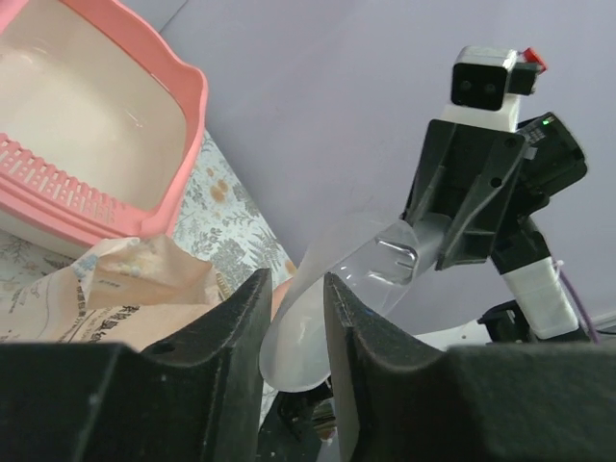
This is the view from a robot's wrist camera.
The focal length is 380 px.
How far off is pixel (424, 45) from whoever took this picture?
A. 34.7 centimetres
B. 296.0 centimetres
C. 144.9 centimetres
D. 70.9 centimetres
D
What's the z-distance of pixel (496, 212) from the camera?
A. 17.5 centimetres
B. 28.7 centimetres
B
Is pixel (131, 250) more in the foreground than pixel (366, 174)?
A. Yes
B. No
A
